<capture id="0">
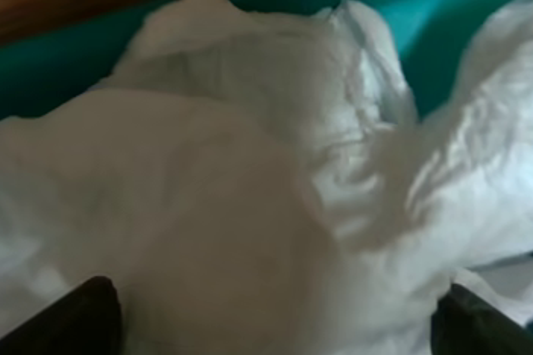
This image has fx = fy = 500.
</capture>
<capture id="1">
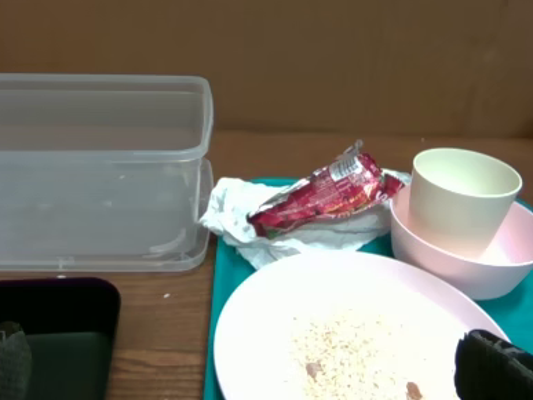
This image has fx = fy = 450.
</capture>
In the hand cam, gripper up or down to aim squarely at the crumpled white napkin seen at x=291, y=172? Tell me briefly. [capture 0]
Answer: Move the hand up.
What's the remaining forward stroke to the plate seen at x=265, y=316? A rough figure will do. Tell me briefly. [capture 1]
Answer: About 17 cm.
